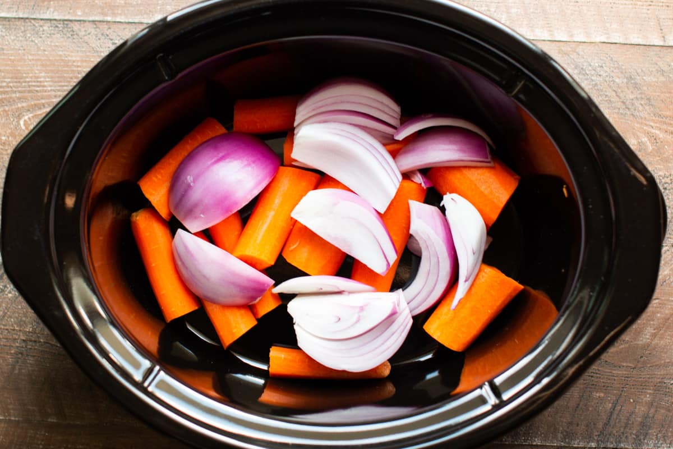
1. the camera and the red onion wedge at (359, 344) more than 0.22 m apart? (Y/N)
Y.
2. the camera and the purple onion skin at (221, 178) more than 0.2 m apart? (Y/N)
Y.
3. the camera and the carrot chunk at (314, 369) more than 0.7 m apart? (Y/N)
N.
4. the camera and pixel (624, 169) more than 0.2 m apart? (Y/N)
Y.
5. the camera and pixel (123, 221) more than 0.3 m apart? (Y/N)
Y.
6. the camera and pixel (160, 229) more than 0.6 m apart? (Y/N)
N.
